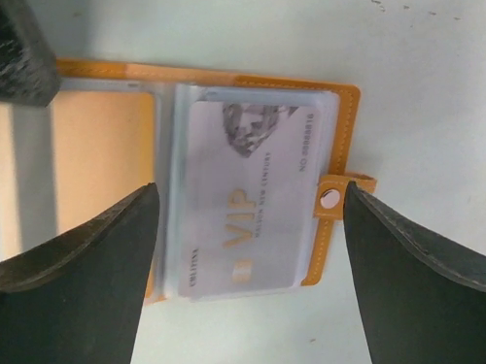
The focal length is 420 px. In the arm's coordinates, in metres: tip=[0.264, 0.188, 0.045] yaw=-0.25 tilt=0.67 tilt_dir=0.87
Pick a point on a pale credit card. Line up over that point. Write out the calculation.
Pale credit card: pixel (252, 155)
Going straight down, the gripper lands at: (232, 173)
Error right in the picture: about 0.008 m
Error up in the picture: about 0.007 m
Picture right, in the arm's axes = (cos(yaw), sin(yaw)) = (cos(-0.25), sin(-0.25)) = (0.969, -0.247)
Picture up, in the arm's axes = (-sin(yaw), cos(yaw)) = (0.247, 0.969)
Move = error right * picture right + error up * picture up = 0.008 * (0.969, -0.247) + 0.007 * (0.247, 0.969) = (0.009, 0.005) m
Target = tip + move = (0.264, 0.188) + (0.009, 0.005) = (0.273, 0.193) m
Distance to move = sqrt(0.009^2 + 0.005^2) = 0.010 m
Lined up already (within 0.02 m)? 0.010 < 0.02, so yes
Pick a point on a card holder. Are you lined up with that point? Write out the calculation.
Card holder: pixel (63, 156)
Going straight down, the gripper lands at: (232, 173)
Error right in the picture: about -0.061 m
Error up in the picture: about 0.013 m
Picture right, in the arm's axes = (cos(yaw), sin(yaw)) = (cos(-0.25), sin(-0.25)) = (0.969, -0.247)
Picture up, in the arm's axes = (-sin(yaw), cos(yaw)) = (0.247, 0.969)
Move = error right * picture right + error up * picture up = -0.061 * (0.969, -0.247) + 0.013 * (0.247, 0.969) = (-0.056, 0.028) m
Target = tip + move = (0.264, 0.188) + (-0.056, 0.028) = (0.208, 0.216) m
Distance to move = sqrt((-0.056)^2 + 0.028^2) = 0.063 m
Lined up (within 0.02 m)? 0.063 >= 0.02, so no
